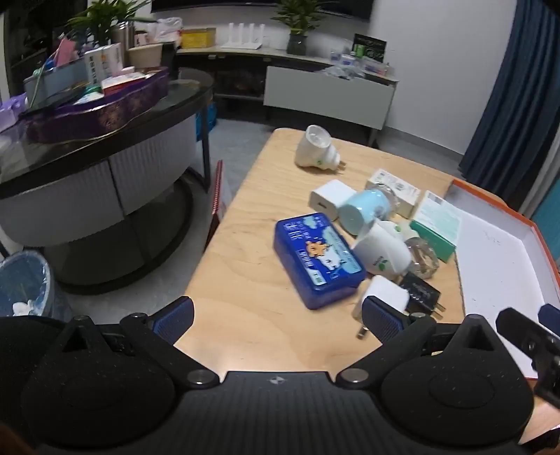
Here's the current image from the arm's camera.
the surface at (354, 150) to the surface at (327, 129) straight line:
99 cm
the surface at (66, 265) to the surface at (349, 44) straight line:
165 cm
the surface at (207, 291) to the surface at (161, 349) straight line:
15 cm
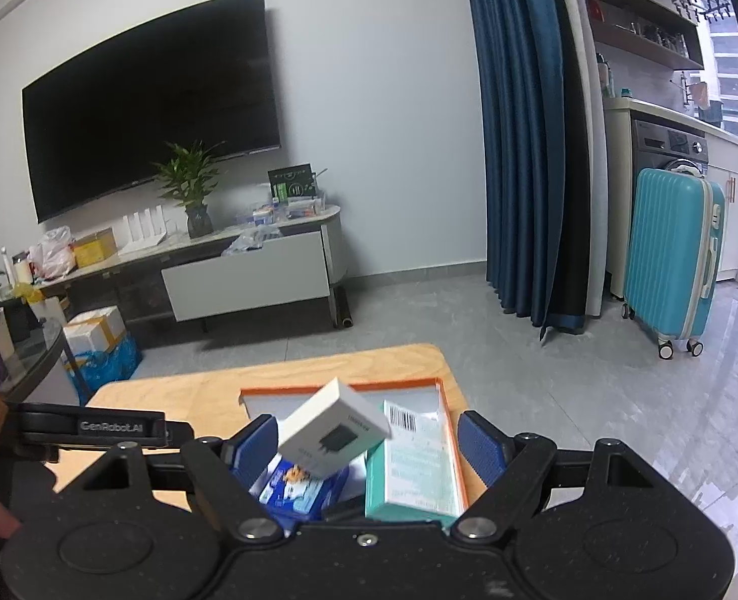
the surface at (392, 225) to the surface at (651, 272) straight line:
106 cm
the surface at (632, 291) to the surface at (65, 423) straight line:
152 cm
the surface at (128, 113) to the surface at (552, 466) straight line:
175 cm
